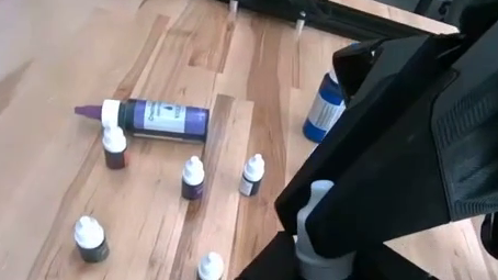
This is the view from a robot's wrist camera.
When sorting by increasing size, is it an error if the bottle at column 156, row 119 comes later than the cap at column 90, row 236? No
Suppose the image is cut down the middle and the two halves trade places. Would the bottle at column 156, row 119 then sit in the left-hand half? No
